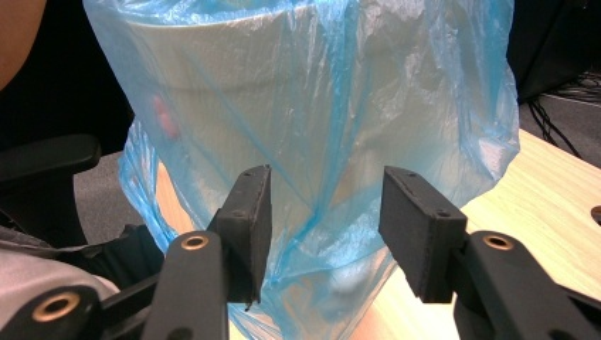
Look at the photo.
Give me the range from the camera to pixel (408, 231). Its depth is about 8.0 cm.
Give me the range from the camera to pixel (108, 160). Its depth is about 153.1 cm.
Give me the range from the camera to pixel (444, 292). Its depth is about 7.4 cm.
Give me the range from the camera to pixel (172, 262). Its depth is about 6.1 cm.
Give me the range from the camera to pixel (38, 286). Its depth is about 29.5 cm.
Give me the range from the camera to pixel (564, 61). Its depth is about 161.3 cm.
